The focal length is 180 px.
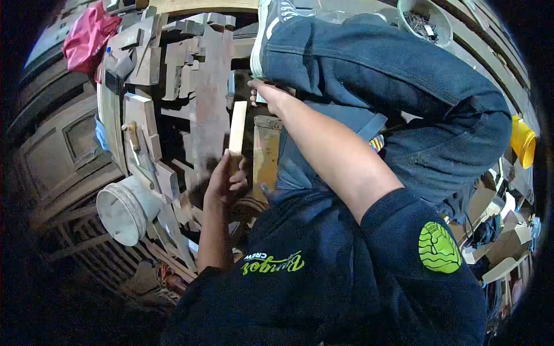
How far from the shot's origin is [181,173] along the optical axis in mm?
774

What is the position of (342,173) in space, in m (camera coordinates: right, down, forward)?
(0.091, -0.005, 0.228)

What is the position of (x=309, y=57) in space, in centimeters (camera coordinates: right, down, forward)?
(5.4, -18.8, 22.9)

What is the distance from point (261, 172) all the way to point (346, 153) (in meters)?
0.412

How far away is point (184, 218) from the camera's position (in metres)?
0.889

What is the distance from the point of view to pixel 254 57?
0.940ft

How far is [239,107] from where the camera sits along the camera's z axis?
1.229 ft

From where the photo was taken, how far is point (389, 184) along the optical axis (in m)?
0.185

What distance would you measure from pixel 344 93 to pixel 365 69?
6.2cm

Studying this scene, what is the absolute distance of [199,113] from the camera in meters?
0.630

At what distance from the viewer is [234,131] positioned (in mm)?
387

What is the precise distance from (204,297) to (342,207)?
1.066 ft

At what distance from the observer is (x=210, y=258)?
1.254 ft

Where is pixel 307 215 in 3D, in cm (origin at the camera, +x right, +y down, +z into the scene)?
(4.9, 5.8, 26.0)

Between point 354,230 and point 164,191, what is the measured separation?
2.015ft

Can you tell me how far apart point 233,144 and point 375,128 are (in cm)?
30.0

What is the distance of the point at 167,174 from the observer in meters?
0.507
